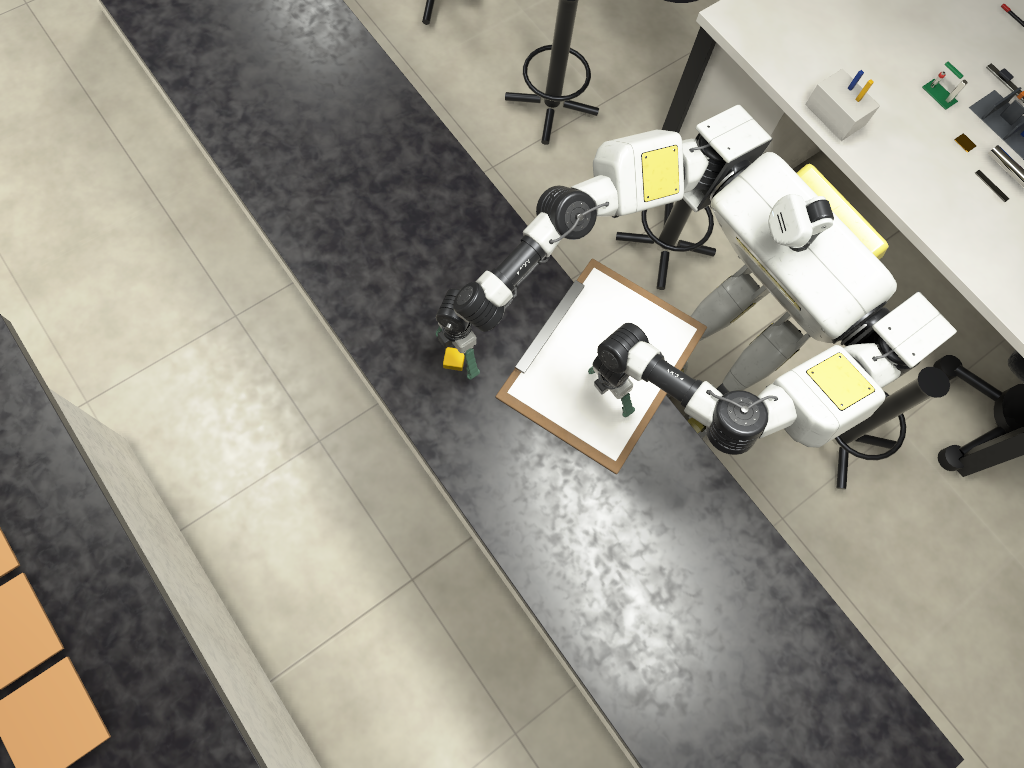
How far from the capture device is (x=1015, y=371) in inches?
98.16

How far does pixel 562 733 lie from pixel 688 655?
930 millimetres

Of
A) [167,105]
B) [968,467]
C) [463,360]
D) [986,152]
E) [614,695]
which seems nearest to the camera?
[614,695]

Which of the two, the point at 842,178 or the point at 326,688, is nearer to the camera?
the point at 326,688

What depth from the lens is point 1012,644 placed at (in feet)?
8.877

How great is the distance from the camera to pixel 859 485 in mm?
2866

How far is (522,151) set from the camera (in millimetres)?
3267

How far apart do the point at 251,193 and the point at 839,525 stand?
7.435ft

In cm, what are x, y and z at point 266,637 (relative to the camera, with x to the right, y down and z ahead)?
(-81.1, 83.7, 256.6)

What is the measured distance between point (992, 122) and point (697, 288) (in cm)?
110.6

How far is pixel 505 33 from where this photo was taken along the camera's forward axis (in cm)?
347.2

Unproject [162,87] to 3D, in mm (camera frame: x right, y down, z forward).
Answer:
(-998, -847, 2218)

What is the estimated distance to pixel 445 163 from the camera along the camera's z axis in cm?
219.0

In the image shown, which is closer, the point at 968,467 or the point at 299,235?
the point at 299,235

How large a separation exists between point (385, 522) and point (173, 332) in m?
1.082

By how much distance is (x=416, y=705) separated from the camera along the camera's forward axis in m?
2.524

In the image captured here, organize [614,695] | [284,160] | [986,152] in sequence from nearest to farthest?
1. [614,695]
2. [284,160]
3. [986,152]

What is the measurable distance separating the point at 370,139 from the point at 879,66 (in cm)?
169.8

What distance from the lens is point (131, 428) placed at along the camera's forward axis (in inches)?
109.13

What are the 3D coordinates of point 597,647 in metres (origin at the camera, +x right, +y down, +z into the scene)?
(0.196, 0.603, 1.778)

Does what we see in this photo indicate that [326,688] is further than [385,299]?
Yes

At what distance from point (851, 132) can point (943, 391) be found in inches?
33.52

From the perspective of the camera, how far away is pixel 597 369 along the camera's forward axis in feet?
5.594
